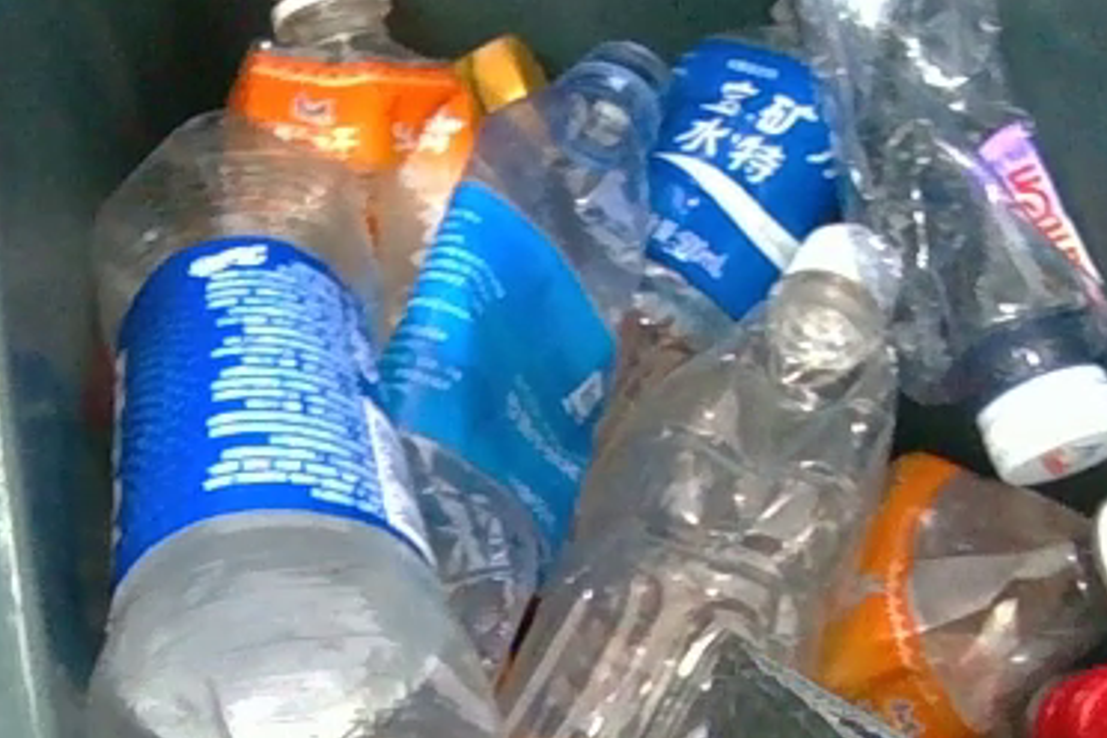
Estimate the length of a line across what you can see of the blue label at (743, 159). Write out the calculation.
Real size ≈ 7.8 cm
Edges: (743, 43), (743, 313)
Size in the image = 313 − 43 = 270 px
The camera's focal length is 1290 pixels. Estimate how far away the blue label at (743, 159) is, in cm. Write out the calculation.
Depth = focal length × real size / size in the image = 1290 × 7.8 / 270 = 37.3 cm
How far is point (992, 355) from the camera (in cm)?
31.9
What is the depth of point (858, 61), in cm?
34.6
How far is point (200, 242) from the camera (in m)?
0.250
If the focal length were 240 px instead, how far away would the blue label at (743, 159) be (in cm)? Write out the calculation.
Depth = focal length × real size / size in the image = 240 × 7.8 / 270 = 6.9 cm
